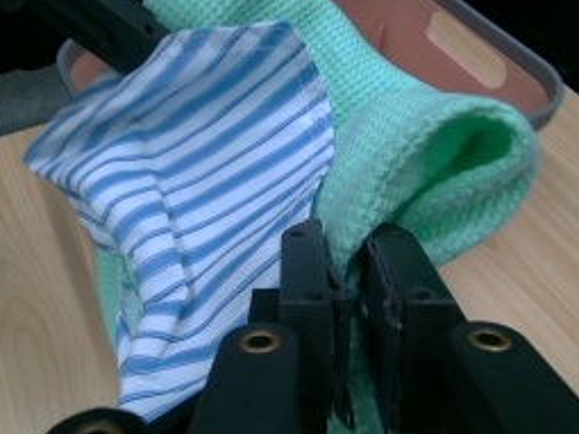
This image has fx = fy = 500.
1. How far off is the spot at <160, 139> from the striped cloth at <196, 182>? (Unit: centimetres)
1.7 centimetres
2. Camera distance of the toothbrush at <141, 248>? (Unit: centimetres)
Not in view
